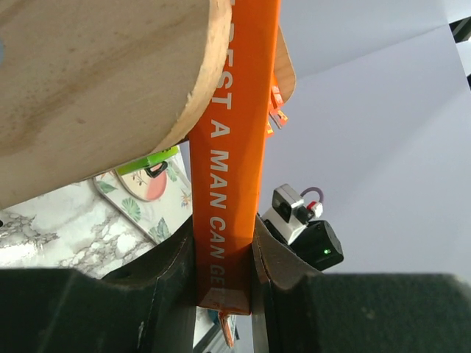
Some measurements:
Query: For the orange razor pack at (235, 147), what's the left/right correction for the gripper? Answer in a sentence. It may not be in the frame, in which case answer N/A.
Result: I'd say 0.6 centimetres to the right.
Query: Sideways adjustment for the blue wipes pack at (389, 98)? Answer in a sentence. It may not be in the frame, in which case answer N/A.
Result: N/A
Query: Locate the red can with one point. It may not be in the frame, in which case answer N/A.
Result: N/A
